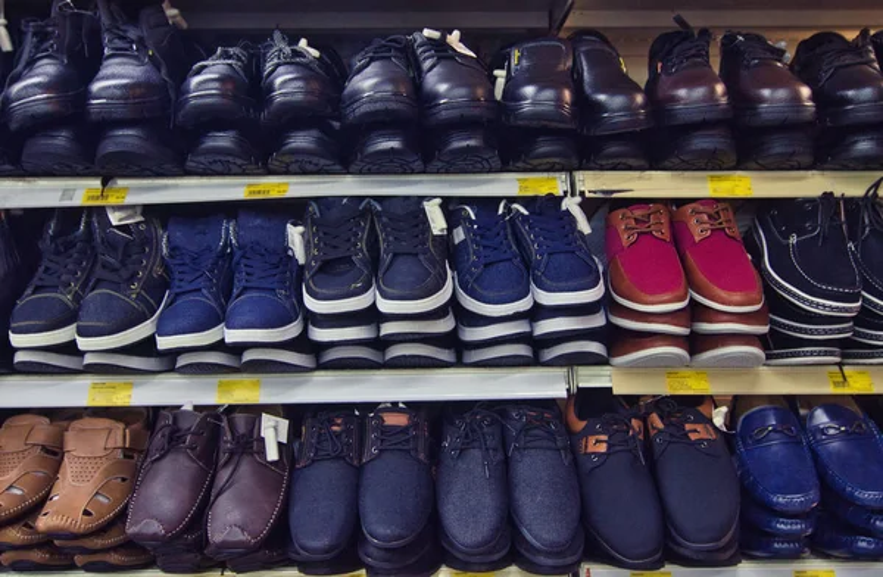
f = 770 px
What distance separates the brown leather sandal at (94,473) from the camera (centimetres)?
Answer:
Around 103 centimetres.
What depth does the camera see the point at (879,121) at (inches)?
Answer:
I'd say 39 inches.
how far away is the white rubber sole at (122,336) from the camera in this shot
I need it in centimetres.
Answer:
Roughly 99 centimetres.
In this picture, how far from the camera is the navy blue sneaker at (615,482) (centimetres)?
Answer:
The depth is 102 centimetres.
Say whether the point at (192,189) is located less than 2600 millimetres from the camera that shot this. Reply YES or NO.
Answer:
YES
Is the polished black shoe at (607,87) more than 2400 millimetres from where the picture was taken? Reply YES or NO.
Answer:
NO
